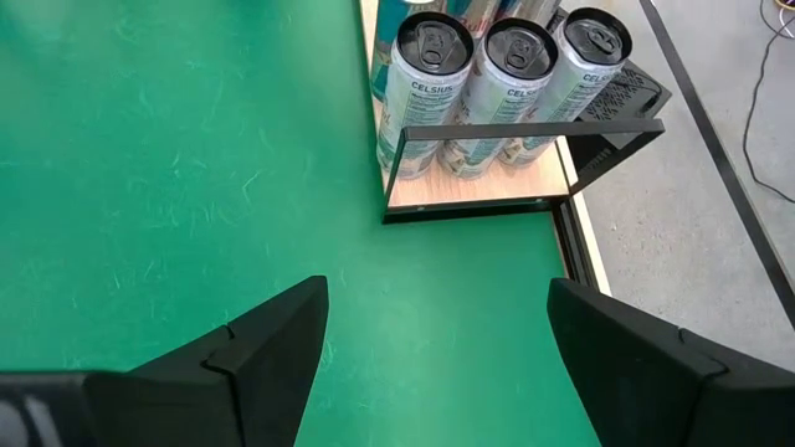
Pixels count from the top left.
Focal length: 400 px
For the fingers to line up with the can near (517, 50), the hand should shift 7.1 cm right.
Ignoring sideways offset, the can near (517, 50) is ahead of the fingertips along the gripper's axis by 21.3 cm.
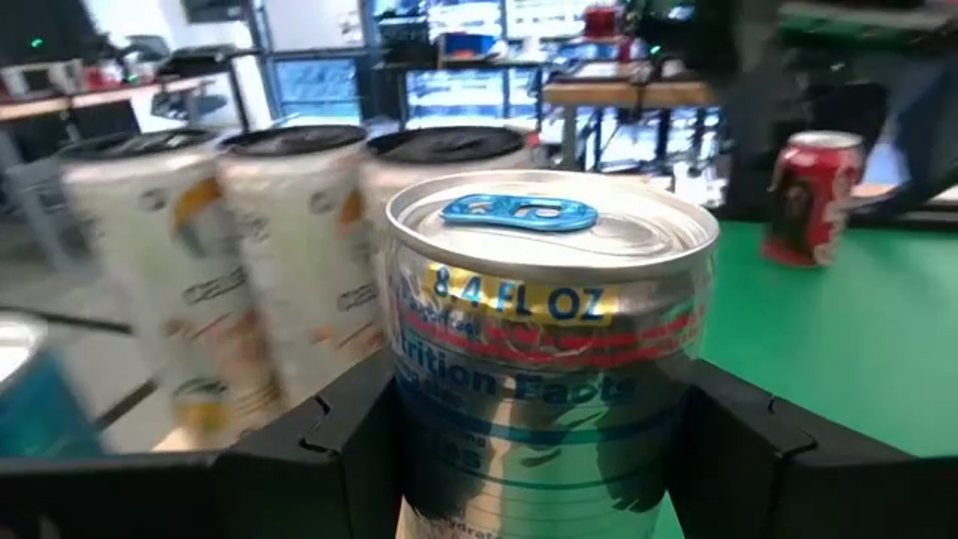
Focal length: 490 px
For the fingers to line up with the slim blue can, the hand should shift 9.6 cm left.
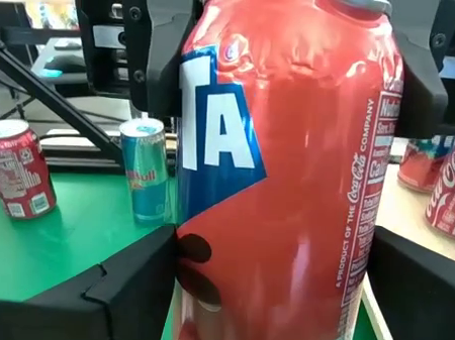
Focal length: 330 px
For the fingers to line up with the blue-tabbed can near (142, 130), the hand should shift 12.9 cm left.
